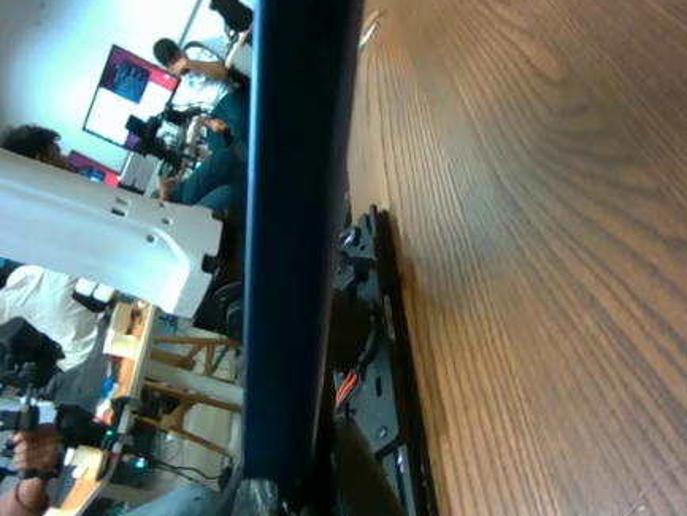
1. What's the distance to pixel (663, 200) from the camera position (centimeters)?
27.4 cm
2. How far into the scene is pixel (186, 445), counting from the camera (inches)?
118.8 in
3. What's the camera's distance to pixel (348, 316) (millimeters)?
392 mm
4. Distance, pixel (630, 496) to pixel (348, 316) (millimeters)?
211 mm
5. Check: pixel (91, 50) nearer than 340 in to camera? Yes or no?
Yes
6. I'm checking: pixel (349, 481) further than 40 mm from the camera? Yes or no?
Yes
